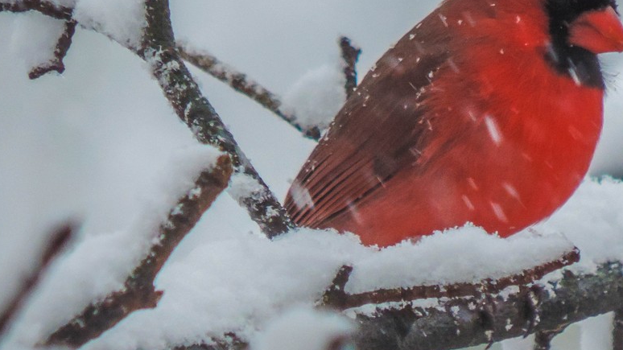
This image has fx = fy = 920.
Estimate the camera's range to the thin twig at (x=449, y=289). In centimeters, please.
27.4 centimeters
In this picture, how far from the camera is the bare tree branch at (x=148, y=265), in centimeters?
24.9 centimeters
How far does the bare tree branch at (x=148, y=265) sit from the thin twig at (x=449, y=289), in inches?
3.4 inches
